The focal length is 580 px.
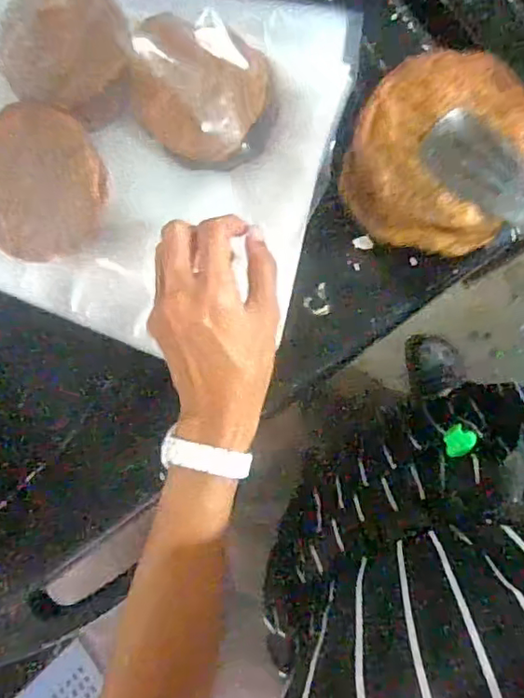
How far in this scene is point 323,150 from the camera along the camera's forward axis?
0.42 m

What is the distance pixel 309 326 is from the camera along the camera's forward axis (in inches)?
17.54

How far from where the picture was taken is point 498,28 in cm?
40.5

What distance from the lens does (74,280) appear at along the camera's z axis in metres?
0.46

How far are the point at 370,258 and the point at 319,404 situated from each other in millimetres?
118

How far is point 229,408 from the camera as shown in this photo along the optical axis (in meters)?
0.35

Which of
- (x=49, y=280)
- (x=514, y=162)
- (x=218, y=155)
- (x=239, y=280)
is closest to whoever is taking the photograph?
(x=514, y=162)

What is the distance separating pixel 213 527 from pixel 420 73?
11.64 inches

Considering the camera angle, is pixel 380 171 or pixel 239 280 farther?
pixel 239 280

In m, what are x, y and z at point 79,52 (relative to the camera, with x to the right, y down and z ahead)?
(-0.135, -0.220, 0.425)

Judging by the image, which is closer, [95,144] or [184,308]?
[184,308]

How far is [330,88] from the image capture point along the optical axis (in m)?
0.41

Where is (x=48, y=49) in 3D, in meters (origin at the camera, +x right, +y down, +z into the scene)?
(-0.159, -0.222, 0.426)

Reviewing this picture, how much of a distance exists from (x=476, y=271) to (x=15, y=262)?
0.35 metres

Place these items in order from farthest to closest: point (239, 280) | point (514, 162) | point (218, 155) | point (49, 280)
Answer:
1. point (49, 280)
2. point (218, 155)
3. point (239, 280)
4. point (514, 162)

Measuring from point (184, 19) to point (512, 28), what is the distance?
241mm

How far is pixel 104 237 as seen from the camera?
0.45 metres

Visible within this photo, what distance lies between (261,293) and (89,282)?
0.559ft

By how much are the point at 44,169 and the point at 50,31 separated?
0.332 feet

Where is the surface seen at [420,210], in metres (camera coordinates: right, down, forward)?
(0.090, -0.079, 0.320)

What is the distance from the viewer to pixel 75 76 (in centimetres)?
42.7

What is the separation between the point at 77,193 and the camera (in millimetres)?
445
